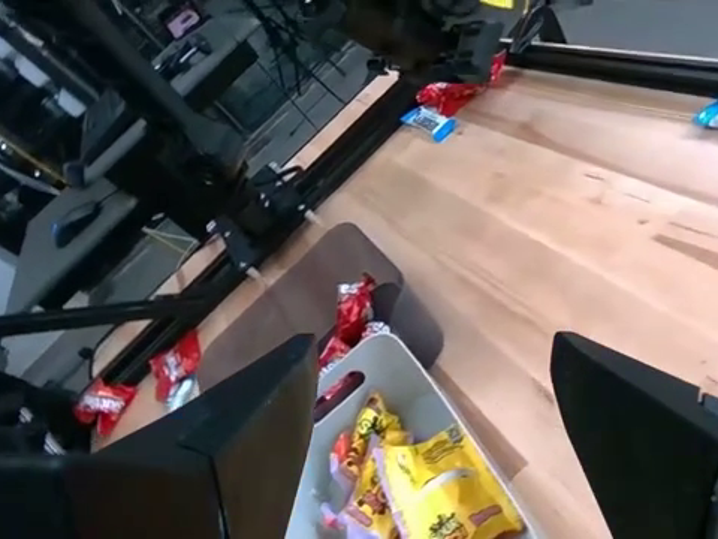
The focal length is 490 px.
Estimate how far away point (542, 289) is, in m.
0.39
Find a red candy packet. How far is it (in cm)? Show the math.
Location: (105, 402)
Opposite edges: (87, 391), (122, 414)
Size in the image = sqrt((122 - 87)^2 + (414 - 391)^2) = 42 px
True size: about 5.4 cm
Depth = focal length * true size / size in the image = 490 * 5.4 / 42 = 63.0 cm
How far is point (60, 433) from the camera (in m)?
0.62
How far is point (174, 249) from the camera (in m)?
3.00
